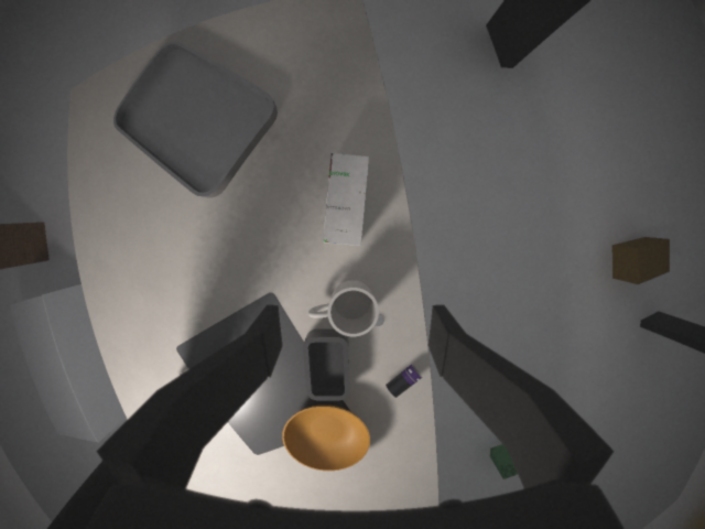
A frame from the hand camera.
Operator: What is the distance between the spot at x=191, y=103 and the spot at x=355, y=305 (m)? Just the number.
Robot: 0.489
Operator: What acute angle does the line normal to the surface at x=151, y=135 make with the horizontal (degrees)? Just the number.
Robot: 90
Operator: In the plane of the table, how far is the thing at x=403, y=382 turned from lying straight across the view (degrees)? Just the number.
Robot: 42
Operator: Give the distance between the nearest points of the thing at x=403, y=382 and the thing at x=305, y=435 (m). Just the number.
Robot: 0.074
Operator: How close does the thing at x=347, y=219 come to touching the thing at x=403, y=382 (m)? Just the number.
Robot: 0.237
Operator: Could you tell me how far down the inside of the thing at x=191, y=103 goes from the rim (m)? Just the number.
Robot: 0.024
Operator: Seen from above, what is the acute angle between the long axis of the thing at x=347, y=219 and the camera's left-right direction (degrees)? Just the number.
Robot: 85
